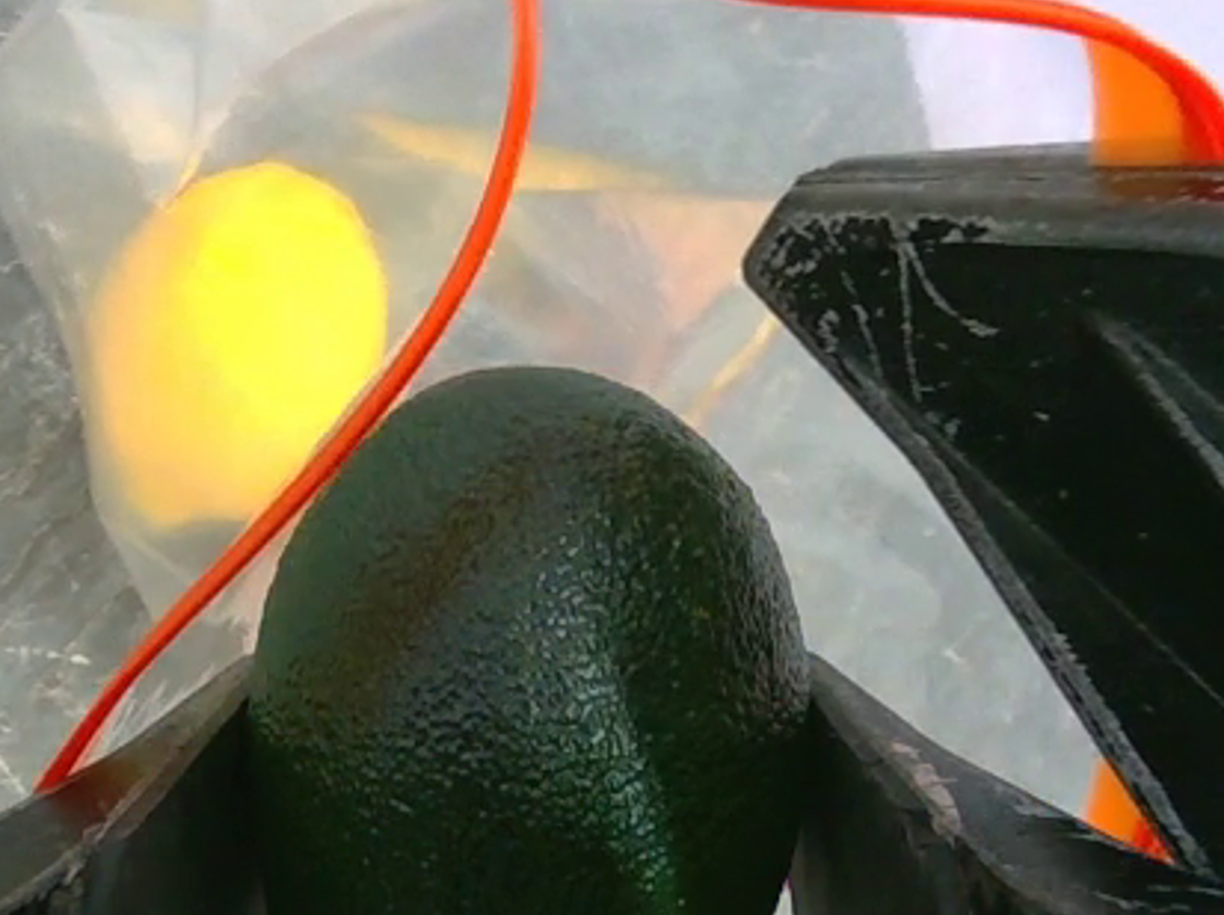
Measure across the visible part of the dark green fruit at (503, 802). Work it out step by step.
Actual span ≈ 5.5 cm
Edge pixels: (257, 786), (795, 821)
Apparent span = √((795 - 257)² + (821 - 786)²) = 539 px
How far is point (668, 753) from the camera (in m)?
0.11
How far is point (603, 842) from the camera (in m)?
0.10
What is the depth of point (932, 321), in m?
0.11
